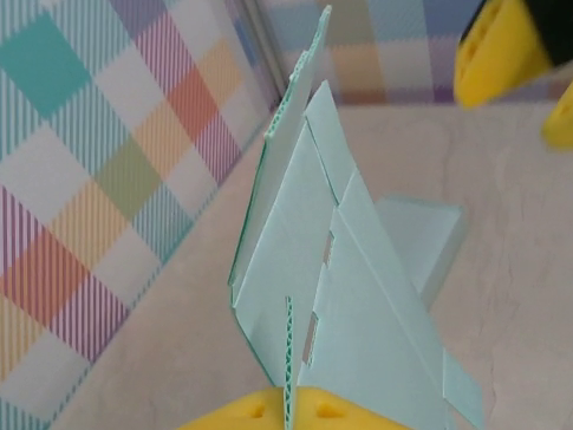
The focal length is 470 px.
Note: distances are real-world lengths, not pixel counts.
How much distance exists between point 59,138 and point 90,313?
22.8 cm

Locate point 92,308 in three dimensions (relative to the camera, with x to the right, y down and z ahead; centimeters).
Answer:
(-25.8, 12.5, 61.0)

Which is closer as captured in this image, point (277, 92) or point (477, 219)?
point (477, 219)

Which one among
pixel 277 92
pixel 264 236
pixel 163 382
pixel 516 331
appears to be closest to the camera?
pixel 264 236

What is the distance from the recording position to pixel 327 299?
167 mm

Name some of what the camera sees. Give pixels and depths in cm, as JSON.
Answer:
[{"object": "paper box", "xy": [317, 274], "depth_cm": 16.4}]

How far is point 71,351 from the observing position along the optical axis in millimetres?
586

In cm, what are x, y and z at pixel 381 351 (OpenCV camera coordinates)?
(4.1, 6.0, 20.0)

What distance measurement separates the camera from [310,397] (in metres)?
0.083

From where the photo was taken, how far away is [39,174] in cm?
54.1

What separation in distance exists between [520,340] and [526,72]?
27.4 cm

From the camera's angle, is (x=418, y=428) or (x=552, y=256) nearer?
(x=418, y=428)

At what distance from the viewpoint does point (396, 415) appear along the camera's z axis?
0.198 meters

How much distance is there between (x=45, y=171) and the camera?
0.546m

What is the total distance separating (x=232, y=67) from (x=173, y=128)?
0.596ft

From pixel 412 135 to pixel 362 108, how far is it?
132mm

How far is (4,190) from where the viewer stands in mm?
508

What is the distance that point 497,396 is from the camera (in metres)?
0.409
